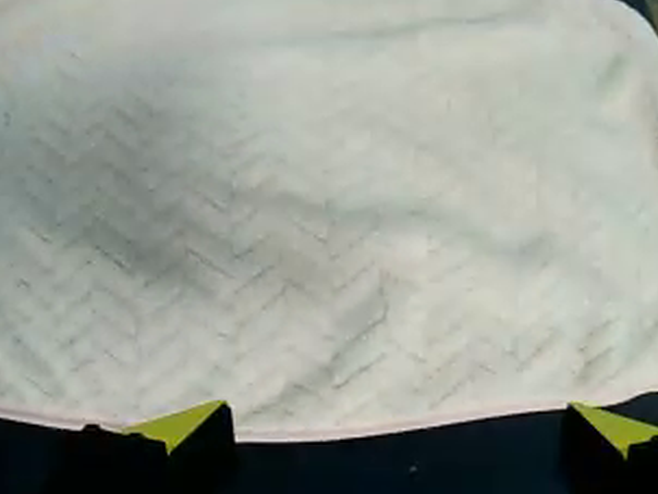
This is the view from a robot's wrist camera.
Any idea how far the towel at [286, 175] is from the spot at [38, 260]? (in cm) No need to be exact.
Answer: 15
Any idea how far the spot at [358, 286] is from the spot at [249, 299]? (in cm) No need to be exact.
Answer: 6
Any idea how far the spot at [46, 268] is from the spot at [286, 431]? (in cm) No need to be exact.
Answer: 16
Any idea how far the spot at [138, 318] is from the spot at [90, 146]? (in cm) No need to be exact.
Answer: 11
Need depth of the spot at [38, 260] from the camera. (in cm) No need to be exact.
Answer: 22
